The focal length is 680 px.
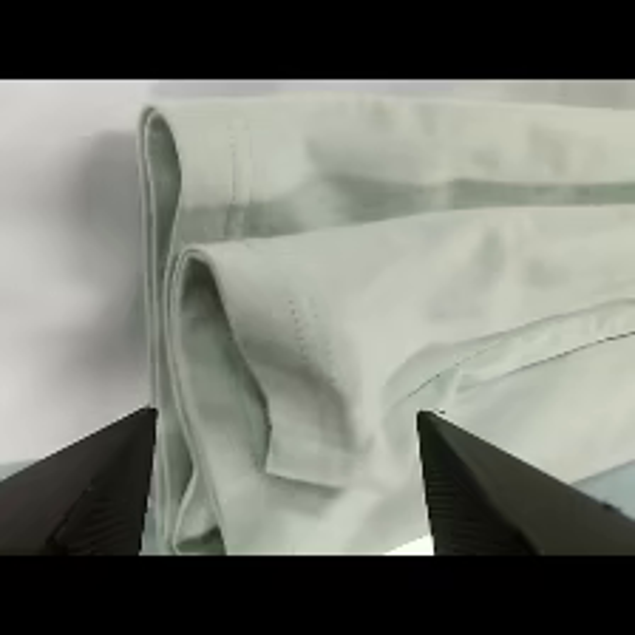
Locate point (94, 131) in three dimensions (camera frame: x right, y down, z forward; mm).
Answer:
(-51, -50, 173)

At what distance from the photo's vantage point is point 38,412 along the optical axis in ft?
0.594

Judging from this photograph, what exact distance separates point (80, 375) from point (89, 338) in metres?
0.010

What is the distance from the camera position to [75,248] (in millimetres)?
177

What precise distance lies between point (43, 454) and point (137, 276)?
54mm

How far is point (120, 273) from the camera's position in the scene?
18.4cm

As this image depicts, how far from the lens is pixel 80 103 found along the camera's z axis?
0.557 feet

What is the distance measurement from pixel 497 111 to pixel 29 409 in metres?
0.184

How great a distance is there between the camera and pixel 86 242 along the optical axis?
17.8cm

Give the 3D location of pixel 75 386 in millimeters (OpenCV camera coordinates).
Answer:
(-60, 16, 185)

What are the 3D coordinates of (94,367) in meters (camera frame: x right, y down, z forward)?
(-0.055, 0.011, 0.186)

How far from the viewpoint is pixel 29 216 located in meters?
0.170

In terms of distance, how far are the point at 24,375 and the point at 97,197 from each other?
5.0cm

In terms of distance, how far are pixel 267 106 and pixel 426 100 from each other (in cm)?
6.1

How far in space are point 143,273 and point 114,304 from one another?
0.46 inches

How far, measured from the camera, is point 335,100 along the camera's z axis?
211 millimetres

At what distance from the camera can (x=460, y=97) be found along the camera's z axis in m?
0.235

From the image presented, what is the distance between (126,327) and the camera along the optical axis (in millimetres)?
188
